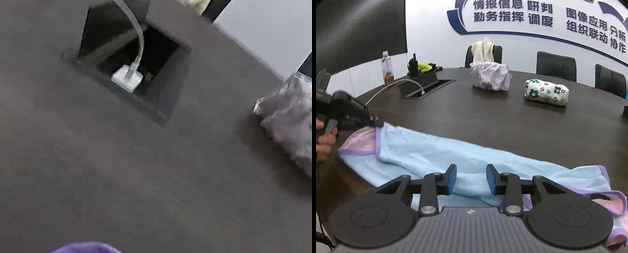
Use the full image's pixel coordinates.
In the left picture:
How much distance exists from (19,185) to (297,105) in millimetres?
397

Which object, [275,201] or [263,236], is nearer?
[263,236]

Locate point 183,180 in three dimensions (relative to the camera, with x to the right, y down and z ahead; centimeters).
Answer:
(2.3, 4.4, 28.4)

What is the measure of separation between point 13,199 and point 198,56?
481mm

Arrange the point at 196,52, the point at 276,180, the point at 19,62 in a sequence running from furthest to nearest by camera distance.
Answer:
the point at 196,52
the point at 276,180
the point at 19,62

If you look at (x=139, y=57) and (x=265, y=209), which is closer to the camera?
(x=265, y=209)

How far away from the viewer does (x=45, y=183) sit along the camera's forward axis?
197 millimetres

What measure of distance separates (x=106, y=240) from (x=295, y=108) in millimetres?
370

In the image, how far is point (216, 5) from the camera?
1.726 meters

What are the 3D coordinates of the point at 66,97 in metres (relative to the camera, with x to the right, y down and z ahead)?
(-0.071, -0.026, 0.279)

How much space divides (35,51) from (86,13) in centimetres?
17.1

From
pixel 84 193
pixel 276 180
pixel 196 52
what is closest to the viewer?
pixel 84 193

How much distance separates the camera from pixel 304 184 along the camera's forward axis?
0.459 m

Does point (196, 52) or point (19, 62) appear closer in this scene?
point (19, 62)

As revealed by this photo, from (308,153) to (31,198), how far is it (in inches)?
15.03

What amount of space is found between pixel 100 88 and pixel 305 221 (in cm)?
26.9

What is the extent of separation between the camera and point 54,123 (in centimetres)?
24.5

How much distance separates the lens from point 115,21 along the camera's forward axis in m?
0.399

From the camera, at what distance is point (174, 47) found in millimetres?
555

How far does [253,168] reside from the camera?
1.269 ft

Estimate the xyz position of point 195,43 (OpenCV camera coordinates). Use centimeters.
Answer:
(7.4, -16.1, 66.3)

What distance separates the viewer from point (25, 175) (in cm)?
19.3

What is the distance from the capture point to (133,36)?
1.570 feet
